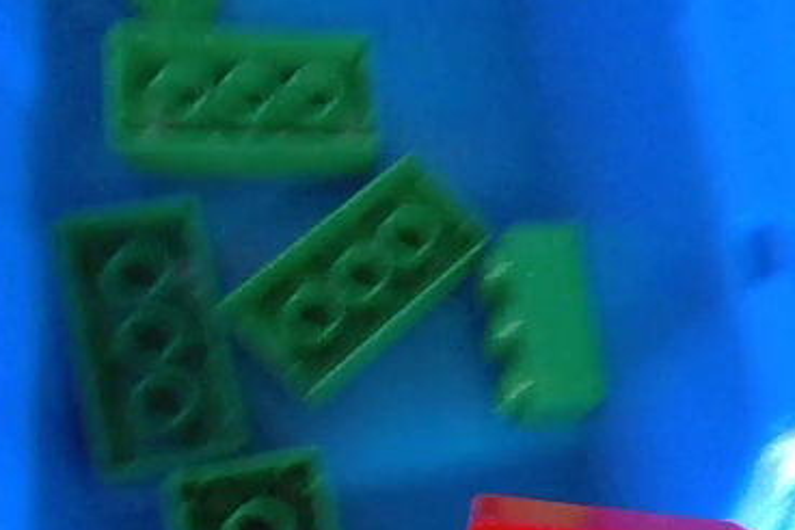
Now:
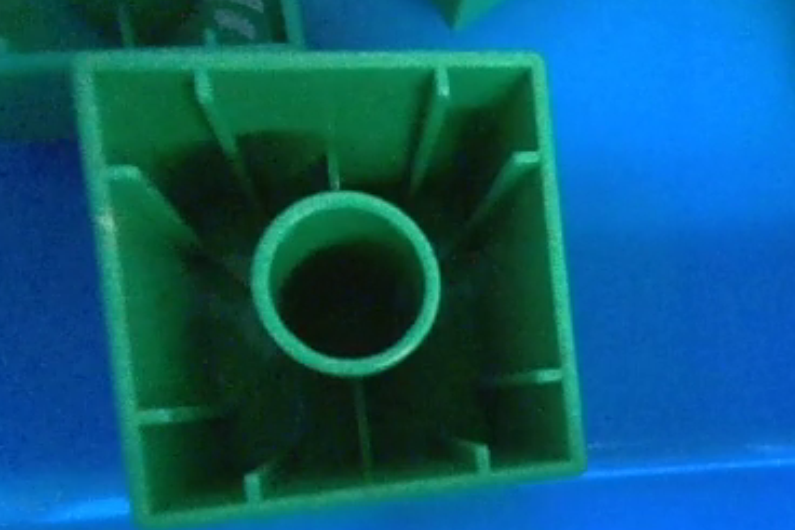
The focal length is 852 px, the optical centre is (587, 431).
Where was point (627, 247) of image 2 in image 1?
[400, 489]
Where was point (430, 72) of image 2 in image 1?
[272, 456]
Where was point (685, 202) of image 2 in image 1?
[428, 464]
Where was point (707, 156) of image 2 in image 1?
[437, 441]
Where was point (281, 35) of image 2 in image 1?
[228, 428]
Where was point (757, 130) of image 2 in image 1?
[461, 425]
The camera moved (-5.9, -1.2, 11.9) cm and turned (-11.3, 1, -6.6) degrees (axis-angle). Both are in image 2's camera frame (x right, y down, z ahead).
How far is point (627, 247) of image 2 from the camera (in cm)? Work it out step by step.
In image 1: (400, 489)
Lens distortion: small
Corrected for the turn = (400, 489) rotated by (11.3, -1, 6.6) degrees = (387, 297)
Parallax in x = 387 − 627 = -240 px
Pixels from centre = 387 − 587 = -200 px
Depth = (focal length × move right − pixels from centre × move ahead) / parallax = (852 × (-5.9) − (-200) × 11.9) / (-240) = (-5026.8 − (-2380)) / (-240) = -2646.8 / (-240) = 11.0 cm
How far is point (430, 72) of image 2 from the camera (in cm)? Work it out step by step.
In image 1: (272, 456)
Lens distortion: small
Corrected for the turn = (272, 456) rotated by (11.3, -1, 6.6) degrees = (258, 248)
Parallax in y = 248 − 72 = 176 px
Pixels from centre = 248 − 431 = -183 px
Depth = (focal length × move down − pixels from centre × move ahead) / parallax = (852 × (-1.2) − (-183) × 11.9) / 176 = (-1022.4 − (-2177.7)) / 176 = 1155.3 / 176 = 6.6 cm
